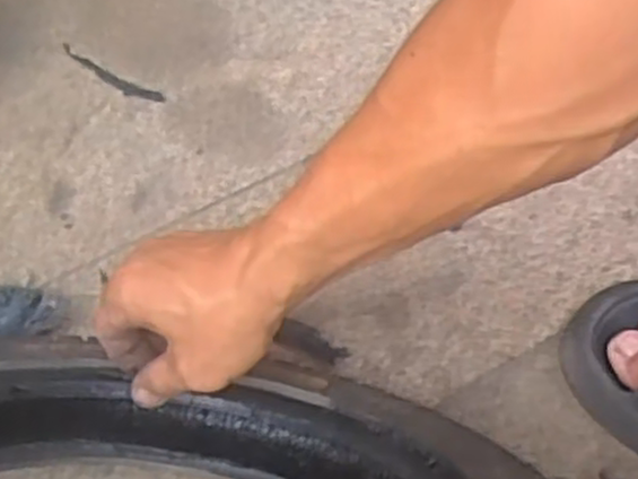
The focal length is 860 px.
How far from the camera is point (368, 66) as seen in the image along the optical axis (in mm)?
654

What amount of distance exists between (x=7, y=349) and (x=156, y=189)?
186 millimetres

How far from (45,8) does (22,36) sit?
0.032 metres

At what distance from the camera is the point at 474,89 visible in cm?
29.2

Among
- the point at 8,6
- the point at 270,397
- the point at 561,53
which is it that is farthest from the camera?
the point at 8,6

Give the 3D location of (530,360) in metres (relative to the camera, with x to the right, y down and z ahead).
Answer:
(0.135, 0.078, 0.552)

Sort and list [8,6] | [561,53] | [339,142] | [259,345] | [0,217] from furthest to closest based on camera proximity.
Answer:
[8,6] → [0,217] → [259,345] → [339,142] → [561,53]

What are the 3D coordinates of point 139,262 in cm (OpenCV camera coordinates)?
(-8.7, 1.1, 41.0)

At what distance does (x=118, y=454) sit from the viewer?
457 millimetres

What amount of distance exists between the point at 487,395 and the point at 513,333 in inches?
1.85

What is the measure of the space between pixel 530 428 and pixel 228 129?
290 mm

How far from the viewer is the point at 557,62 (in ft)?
0.895

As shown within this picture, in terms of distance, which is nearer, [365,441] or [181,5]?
[365,441]

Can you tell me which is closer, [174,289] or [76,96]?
[174,289]

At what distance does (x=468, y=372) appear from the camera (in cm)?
54.6

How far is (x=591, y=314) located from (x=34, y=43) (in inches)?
17.46

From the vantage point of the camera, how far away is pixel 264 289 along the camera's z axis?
14.89 inches

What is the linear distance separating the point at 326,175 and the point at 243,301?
2.90 inches

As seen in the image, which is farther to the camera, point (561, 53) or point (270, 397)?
point (270, 397)

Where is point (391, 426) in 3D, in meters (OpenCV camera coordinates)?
(0.036, 0.093, 0.429)

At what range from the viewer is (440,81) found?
0.990ft

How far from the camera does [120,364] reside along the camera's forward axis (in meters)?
0.446

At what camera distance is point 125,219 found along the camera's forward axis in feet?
1.907
